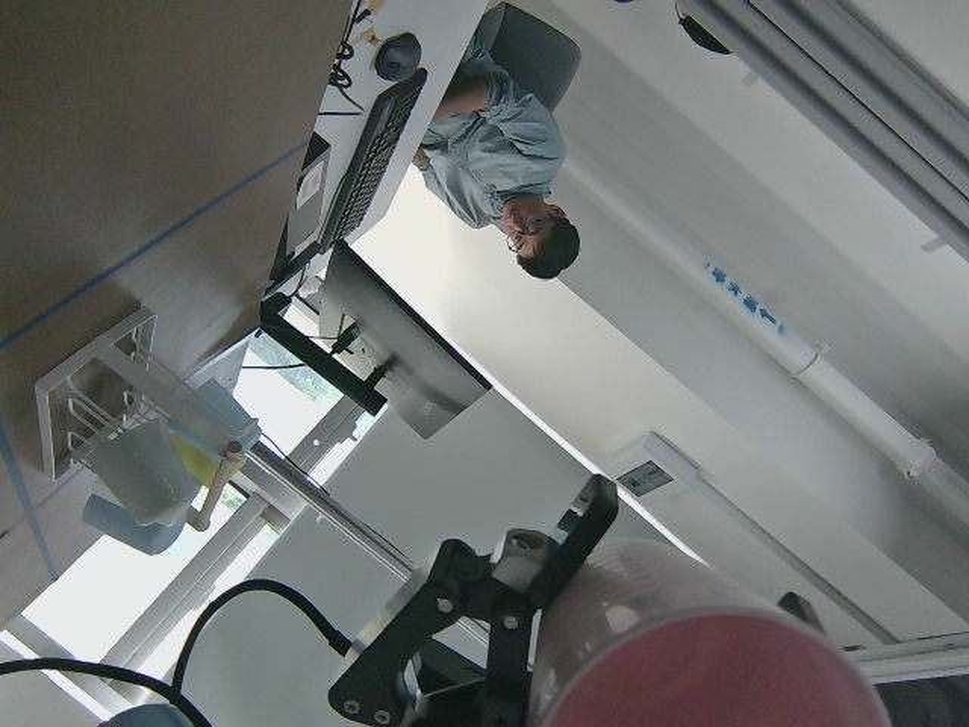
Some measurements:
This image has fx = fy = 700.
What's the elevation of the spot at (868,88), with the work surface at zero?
Its height is 0.372 meters.

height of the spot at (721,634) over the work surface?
It's 0.399 meters up.

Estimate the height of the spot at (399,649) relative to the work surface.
It's 0.334 meters up.

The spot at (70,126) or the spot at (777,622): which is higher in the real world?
It's the spot at (777,622).

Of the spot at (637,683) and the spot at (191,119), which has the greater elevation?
The spot at (637,683) is higher.

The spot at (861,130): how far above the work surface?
It's 0.391 meters up.

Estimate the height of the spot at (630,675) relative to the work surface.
Its height is 0.385 meters.

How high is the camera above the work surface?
It's 0.278 meters up.

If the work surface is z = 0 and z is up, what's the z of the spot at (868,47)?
Its height is 0.354 meters.

